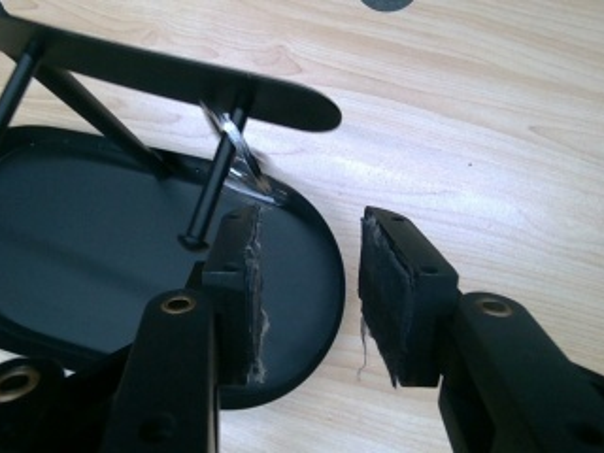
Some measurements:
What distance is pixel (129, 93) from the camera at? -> About 31.3 centimeters from the camera.
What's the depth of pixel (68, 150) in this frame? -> About 29.9 centimeters from the camera.
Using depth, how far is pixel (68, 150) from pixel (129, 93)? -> 6.3 centimeters
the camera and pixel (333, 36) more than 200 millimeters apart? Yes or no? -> yes
